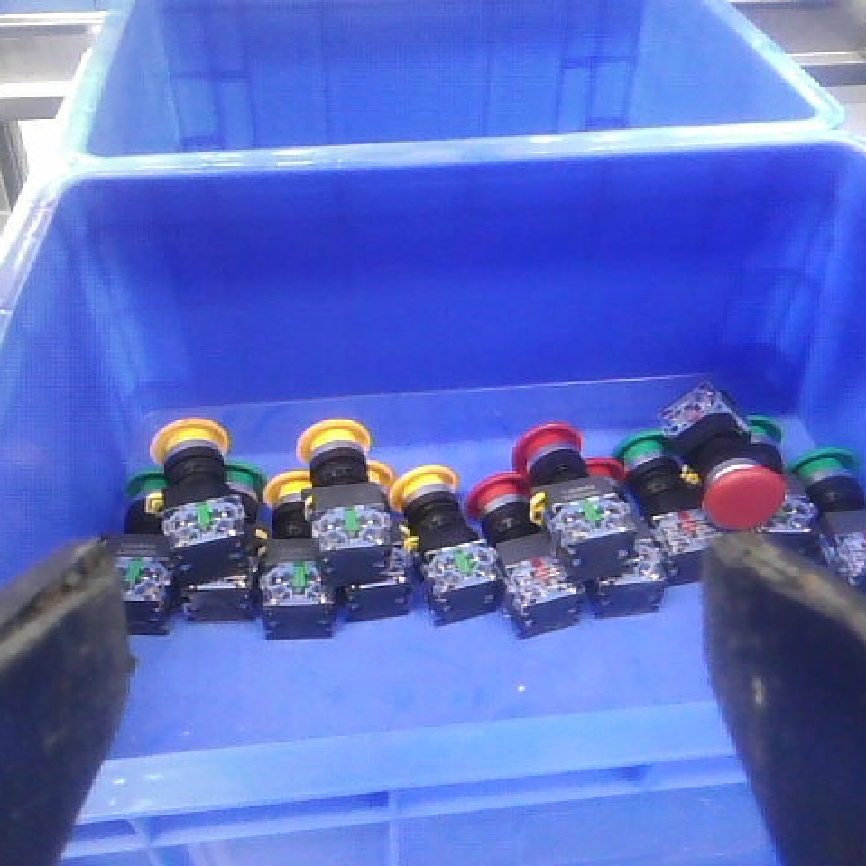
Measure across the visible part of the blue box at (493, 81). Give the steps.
Real size ≈ 42.8 cm
Edge pixels: (82, 81), (810, 81)
Apparent size = 810 − 82 = 728 px
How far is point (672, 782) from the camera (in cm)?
24.2
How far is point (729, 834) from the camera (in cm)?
27.9
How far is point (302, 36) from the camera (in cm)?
71.5
